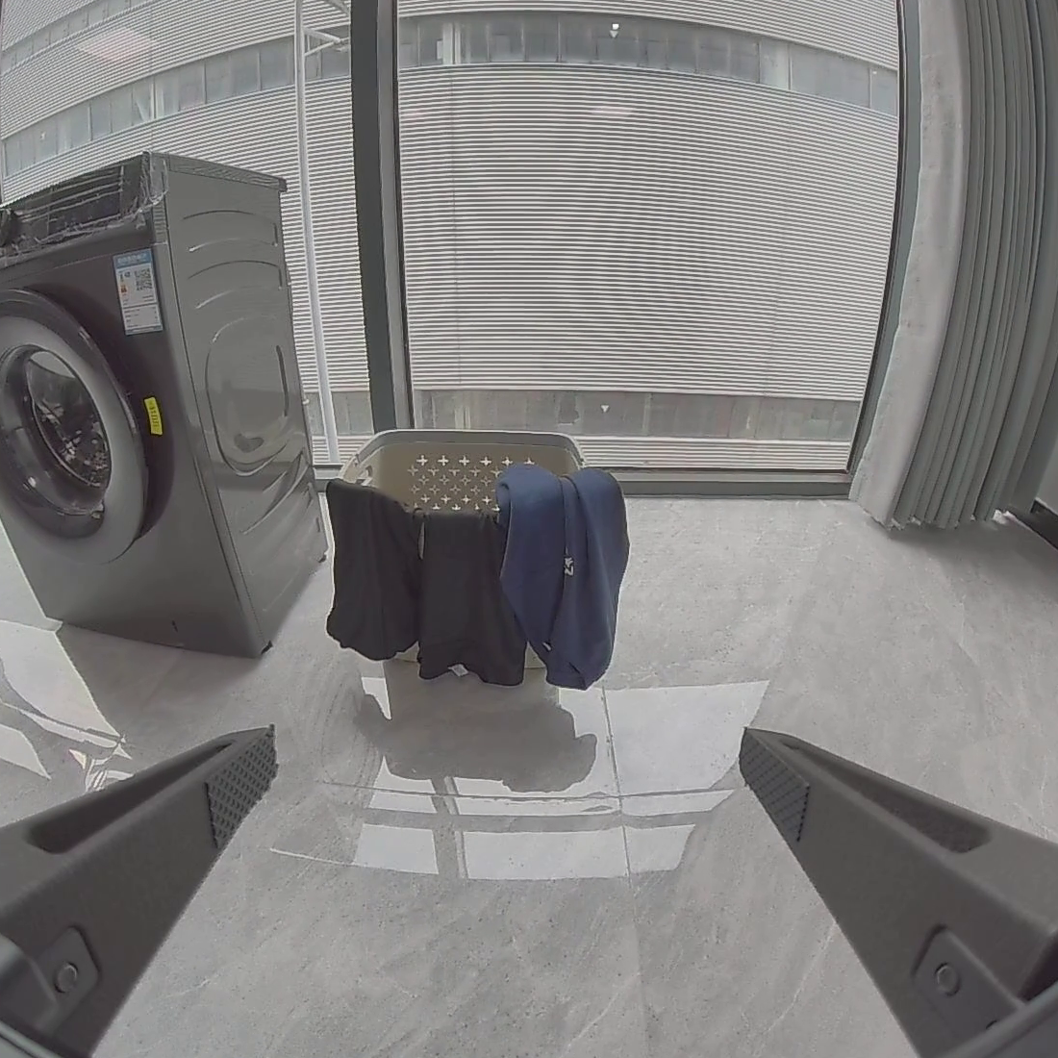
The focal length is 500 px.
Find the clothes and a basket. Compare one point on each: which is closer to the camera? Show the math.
Clothes: at (475, 582), depth ≈ 70.6 cm
Basket: at (457, 466), depth ≈ 93.8 cm
Compare the depths: 70.6 < 93.8
Closer: clothes
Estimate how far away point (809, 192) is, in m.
1.123
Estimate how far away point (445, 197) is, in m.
1.193
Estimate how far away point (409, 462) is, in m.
0.939
